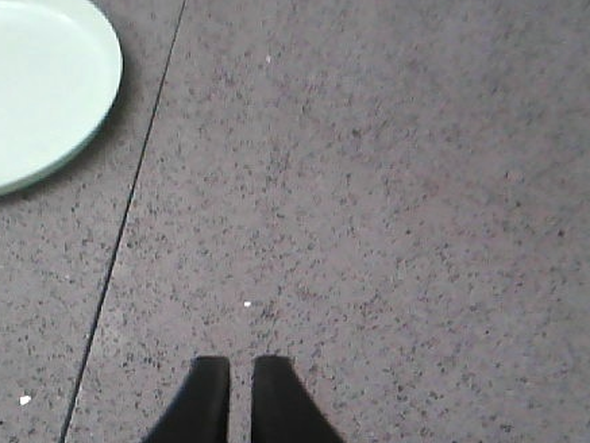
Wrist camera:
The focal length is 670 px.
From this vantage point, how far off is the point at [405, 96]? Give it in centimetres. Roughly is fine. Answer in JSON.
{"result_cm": 44}

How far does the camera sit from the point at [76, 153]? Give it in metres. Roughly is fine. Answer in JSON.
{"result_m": 0.37}

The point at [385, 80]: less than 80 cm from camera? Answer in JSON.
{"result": true}

